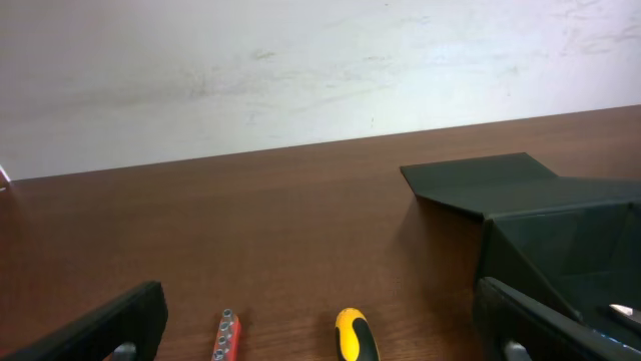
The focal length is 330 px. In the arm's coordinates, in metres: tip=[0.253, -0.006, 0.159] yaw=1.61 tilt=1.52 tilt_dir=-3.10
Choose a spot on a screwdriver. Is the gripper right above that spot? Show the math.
Screwdriver: at (353, 320)
Going straight down, the gripper lands: below the picture
Offset right in the picture ≈ 0.012 m
Offset up in the picture ≈ 0.100 m
Picture right, in the arm's axes = (cos(yaw), sin(yaw)) = (cos(1.61), sin(1.61)) = (-0.039, 0.999)
Picture up, in the arm's axes = (-sin(yaw), cos(yaw)) = (-0.999, -0.039)
Move = offset right × picture right + offset up × picture up = 0.012 × (-0.039, 0.999) + 0.100 × (-0.999, -0.039) = (-0.100, 0.008) m
New position = tip + move = (0.253, -0.006) + (-0.100, 0.008) = (0.153, 0.002) m
Distance to move = √((-0.100)² + 0.008²) = 0.100 m
Lined up (within 0.02 m)? 0.100 ≥ 0.02, so no
